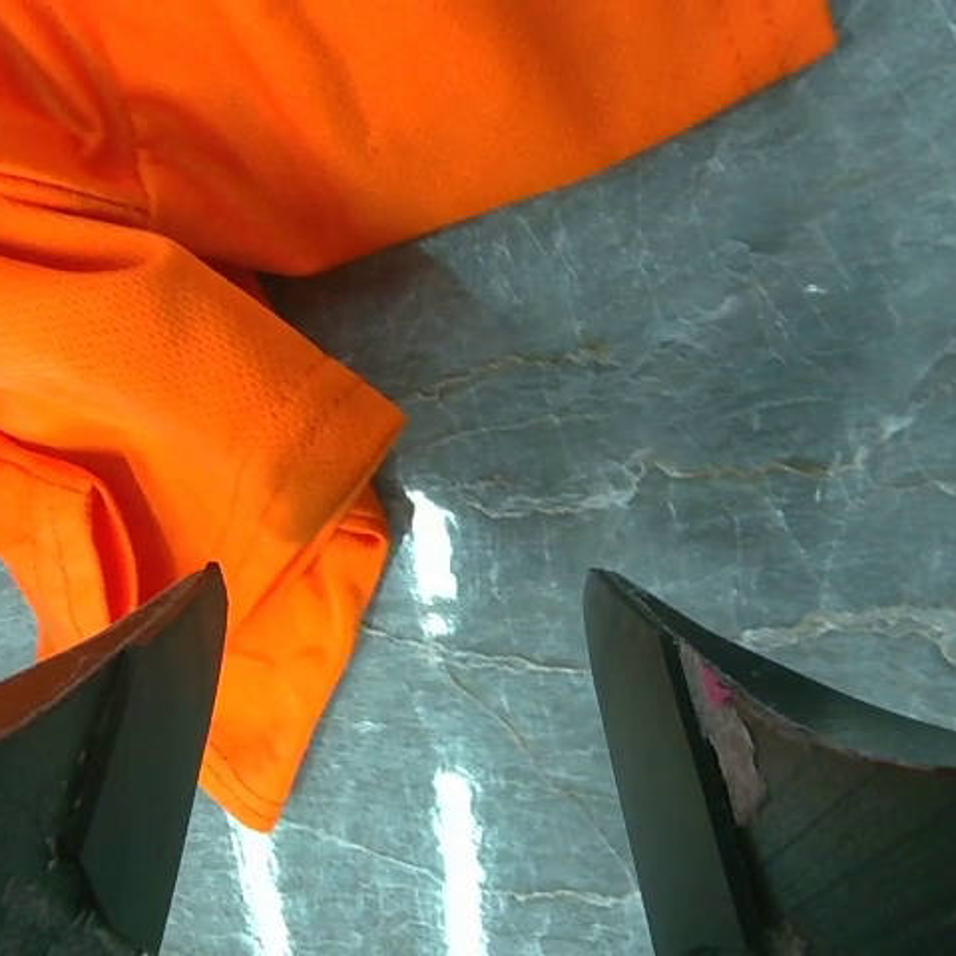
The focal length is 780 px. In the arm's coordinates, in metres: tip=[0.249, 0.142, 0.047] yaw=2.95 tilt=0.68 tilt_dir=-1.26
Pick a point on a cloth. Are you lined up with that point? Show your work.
Cloth: at (40, 198)
Where the gripper would land, going straight down: (462, 528)
Offset right in the picture ≈ -0.065 m
Offset up in the picture ≈ 0.072 m
Picture right, in the arm's axes = (cos(yaw), sin(yaw)) = (cos(2.95), sin(2.95)) = (-0.982, 0.190)
Picture up, in the arm's axes = (-sin(yaw), cos(yaw)) = (-0.190, -0.982)
Move = offset right × picture right + offset up × picture up = -0.065 × (-0.982, 0.190) + 0.072 × (-0.190, -0.982) = (0.050, -0.083) m
Target = tip + move = (0.249, 0.142) + (0.050, -0.083) = (0.299, 0.059) m
Length of the move = √(0.050² + (-0.083)²) = 0.097 m
Lined up (within 0.02 m)? 0.097 ≥ 0.02, so no
